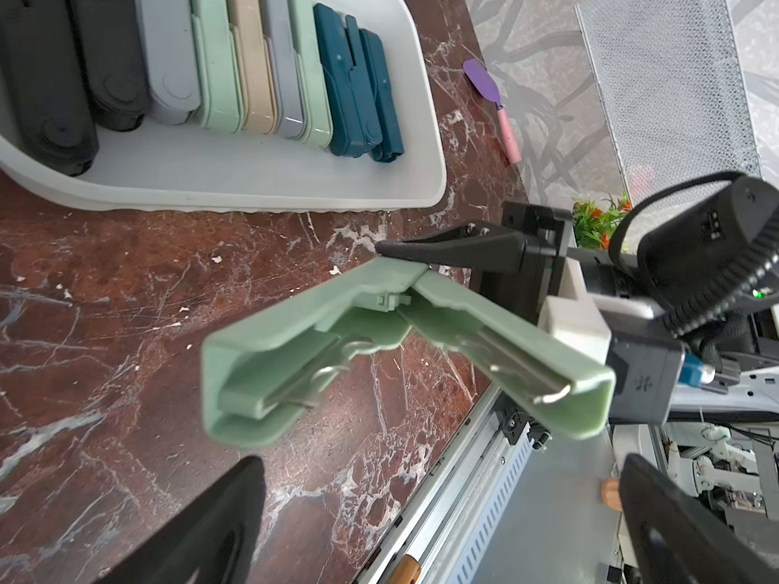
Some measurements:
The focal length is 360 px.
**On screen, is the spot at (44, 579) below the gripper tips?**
Yes.

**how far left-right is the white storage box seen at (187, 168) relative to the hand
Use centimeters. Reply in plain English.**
To be in line with the white storage box, the fingertips should slide 19.6 centimetres to the left.

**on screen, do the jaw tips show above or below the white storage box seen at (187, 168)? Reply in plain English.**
In the picture, the jaw tips are below the white storage box seen at (187, 168).

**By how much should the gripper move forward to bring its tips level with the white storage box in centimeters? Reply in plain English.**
Along the gripper's pointing direction, the white storage box lies ahead of the fingertips by 21.6 centimetres.

